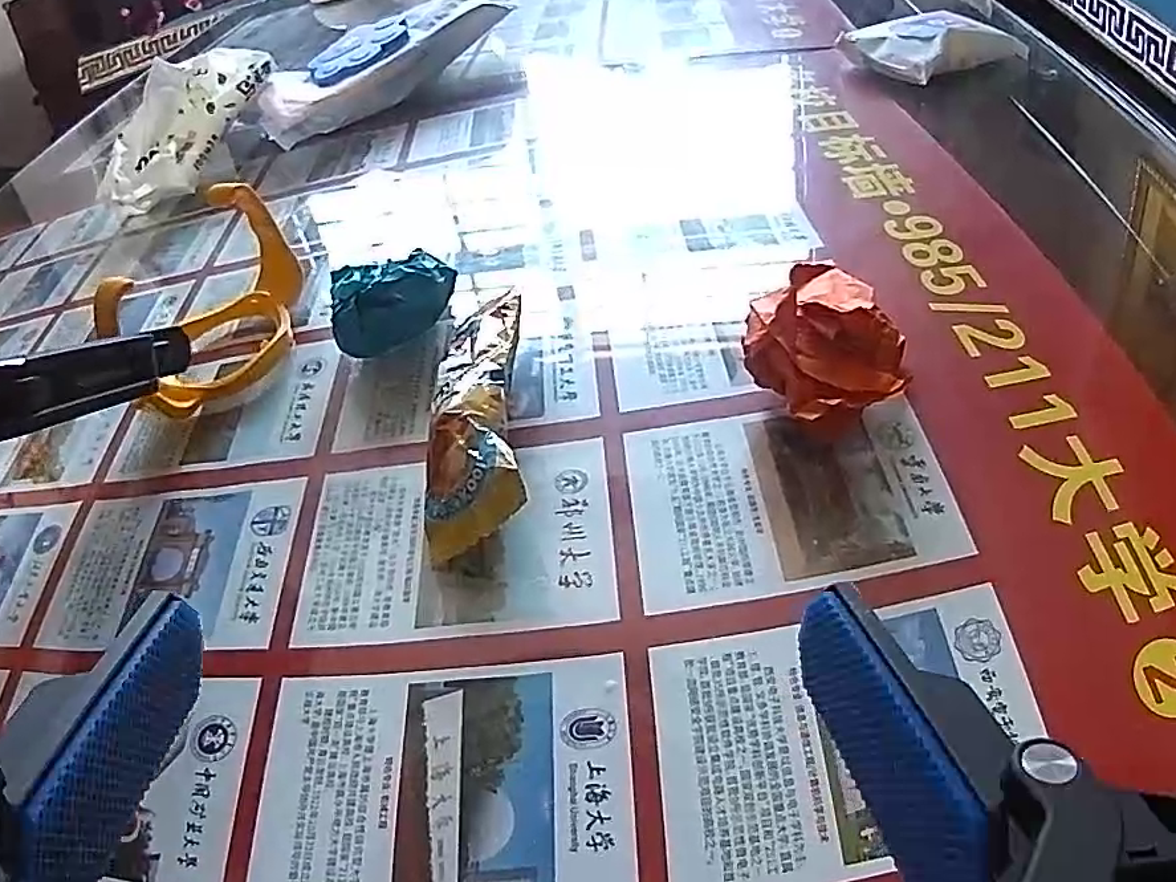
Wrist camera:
Operator: Turn the image upside down: which of the orange crumpled paper ball @ x=826, y=348 or the tissue pack @ x=930, y=43 would now appear higher?
Robot: the orange crumpled paper ball
Operator: If someone at the camera is told to take the leftmost of the two, which do they pick, the teal crumpled paper ball @ x=391, y=301 or the tissue pack @ x=930, y=43?
Robot: the teal crumpled paper ball
Operator: If the image is covered over from the bottom upward, is the tissue pack @ x=930, y=43 hidden before the orange crumpled paper ball @ x=826, y=348?
Robot: no
Operator: If a grayscale depth render shows close things white and distant things black, which would be blacker, the snack wrapper @ x=475, y=451 or the peel @ x=255, y=308?
Robot: the peel
Operator: To drag a cursor across this photo from the snack wrapper @ x=475, y=451 to the orange crumpled paper ball @ x=826, y=348, which way would you move the mouse, left or right?
Robot: right
Operator: Which word wrongly describes where the orange crumpled paper ball @ x=826, y=348 is relative to the peel @ x=255, y=308, left or right?
Robot: left
